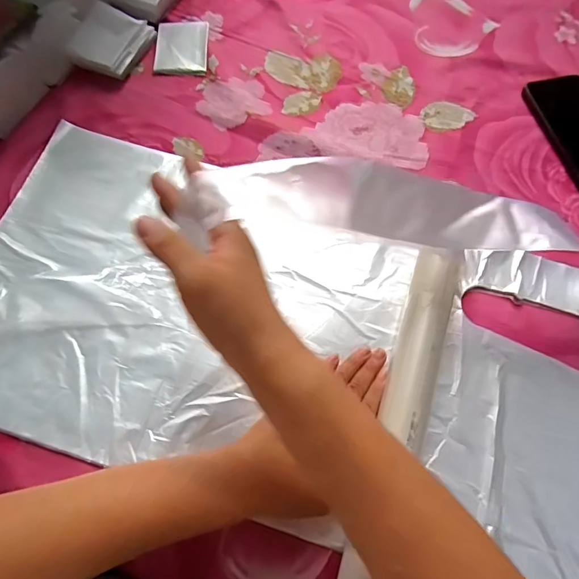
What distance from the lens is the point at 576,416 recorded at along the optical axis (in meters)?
0.36

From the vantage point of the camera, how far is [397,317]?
389 mm

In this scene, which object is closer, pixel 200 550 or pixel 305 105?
pixel 200 550

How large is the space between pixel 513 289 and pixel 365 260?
0.14 m

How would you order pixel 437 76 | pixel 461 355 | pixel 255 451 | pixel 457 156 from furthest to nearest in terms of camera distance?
pixel 437 76 → pixel 457 156 → pixel 461 355 → pixel 255 451

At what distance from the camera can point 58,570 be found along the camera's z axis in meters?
0.24

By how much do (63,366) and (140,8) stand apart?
1.467 ft

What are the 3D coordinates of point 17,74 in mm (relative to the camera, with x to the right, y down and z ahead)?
(-293, -232, 450)

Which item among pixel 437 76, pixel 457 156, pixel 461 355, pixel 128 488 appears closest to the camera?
pixel 128 488

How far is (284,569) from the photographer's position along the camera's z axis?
0.31 meters

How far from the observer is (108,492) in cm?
26.6

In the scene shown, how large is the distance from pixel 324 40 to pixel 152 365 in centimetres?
45.5

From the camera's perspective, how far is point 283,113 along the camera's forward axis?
1.610 ft

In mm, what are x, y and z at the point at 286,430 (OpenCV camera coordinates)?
(-1, 80, 239)

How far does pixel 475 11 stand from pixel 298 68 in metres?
0.27

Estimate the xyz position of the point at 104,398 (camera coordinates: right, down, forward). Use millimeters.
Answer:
(-157, 93, 356)

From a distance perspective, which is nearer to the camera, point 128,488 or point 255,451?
point 128,488

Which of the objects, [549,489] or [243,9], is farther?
[243,9]

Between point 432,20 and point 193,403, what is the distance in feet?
1.87

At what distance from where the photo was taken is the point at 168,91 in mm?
500

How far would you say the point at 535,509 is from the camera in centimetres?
33.3

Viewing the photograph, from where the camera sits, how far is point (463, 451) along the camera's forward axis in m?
0.35

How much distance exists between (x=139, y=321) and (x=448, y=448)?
291 millimetres
